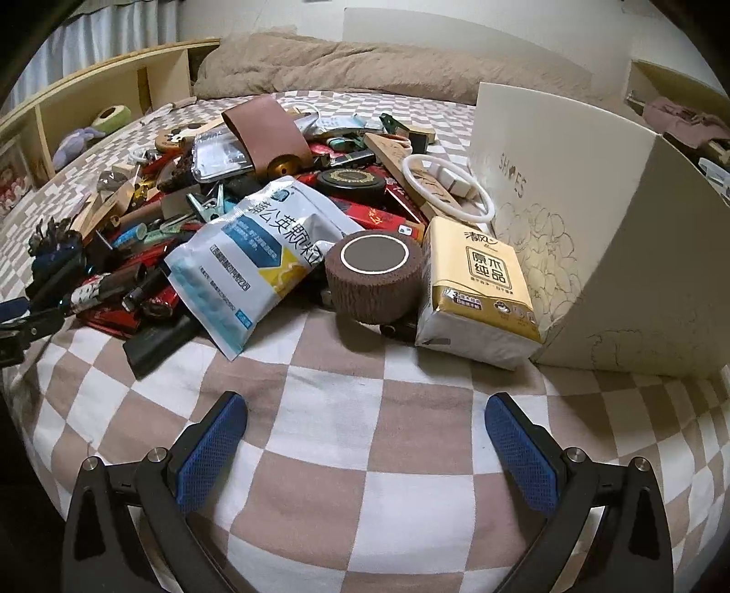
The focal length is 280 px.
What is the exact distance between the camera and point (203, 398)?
4.01 inches

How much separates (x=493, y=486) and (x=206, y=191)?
10.23 inches

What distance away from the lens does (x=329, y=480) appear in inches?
3.34

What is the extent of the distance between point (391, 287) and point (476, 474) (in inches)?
3.10

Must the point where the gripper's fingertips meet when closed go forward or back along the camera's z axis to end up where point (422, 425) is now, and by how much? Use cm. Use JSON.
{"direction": "back", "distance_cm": 3.0}

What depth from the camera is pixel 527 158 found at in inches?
5.20

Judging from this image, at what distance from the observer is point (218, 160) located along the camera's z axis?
7.15 inches

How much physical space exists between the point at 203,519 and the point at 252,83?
1.127m

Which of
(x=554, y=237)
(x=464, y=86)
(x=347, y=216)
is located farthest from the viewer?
(x=464, y=86)

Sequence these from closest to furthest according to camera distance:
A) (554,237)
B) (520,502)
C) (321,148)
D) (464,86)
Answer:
(520,502) → (554,237) → (321,148) → (464,86)

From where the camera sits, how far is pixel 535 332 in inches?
4.08

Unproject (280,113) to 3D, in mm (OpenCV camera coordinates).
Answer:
(-74, -169, 186)

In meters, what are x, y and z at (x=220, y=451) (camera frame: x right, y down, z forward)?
(-0.050, 0.047, 0.077)

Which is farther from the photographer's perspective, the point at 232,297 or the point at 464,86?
the point at 464,86

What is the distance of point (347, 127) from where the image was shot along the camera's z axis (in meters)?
0.242

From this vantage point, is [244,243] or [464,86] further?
[464,86]

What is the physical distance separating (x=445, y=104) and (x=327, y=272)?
0.861 m

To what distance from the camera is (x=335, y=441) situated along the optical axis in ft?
0.311

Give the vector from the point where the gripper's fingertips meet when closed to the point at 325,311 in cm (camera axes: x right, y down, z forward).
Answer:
(-2.2, -3.7, 0.7)

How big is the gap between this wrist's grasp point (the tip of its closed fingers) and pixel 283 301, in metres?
0.063

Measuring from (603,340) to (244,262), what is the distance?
0.175m

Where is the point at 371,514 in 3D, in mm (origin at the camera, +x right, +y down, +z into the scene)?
(1, 67, 77)

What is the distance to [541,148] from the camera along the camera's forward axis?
112mm

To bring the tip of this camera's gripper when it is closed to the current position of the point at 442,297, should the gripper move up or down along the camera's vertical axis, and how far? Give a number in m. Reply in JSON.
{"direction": "up", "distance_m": 0.042}

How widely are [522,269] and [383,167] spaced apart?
139mm

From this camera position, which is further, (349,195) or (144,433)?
(349,195)

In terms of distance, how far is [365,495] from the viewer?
3.21 inches
